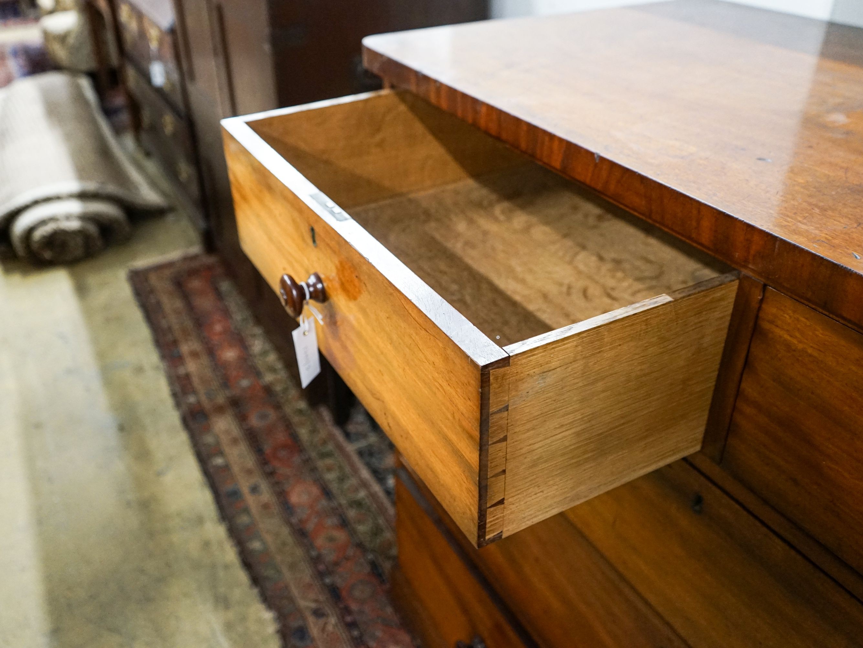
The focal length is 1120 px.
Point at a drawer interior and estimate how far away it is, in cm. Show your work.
Pixel: (481, 216)
Endpoints: (248, 122), (687, 286)
Apparent size = √((687 - 248)² + (286 - 122)²) = 469 px
Actual size ≈ 45.2 cm
Depth = focal length × actual size / apparent size = 1120 × 45.2 / 469 = 107.9 cm
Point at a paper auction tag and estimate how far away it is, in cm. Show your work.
Pixel: (306, 351)
Endpoints: (304, 317), (307, 386)
Apparent size = √((307 - 304)² + (386 - 317)²) = 69 px
Actual size ≈ 6.1 cm
Depth = focal length × actual size / apparent size = 1120 × 6.1 / 69 = 99.0 cm
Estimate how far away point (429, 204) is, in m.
1.127
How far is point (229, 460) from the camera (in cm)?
151.3
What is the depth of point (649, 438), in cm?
87.4
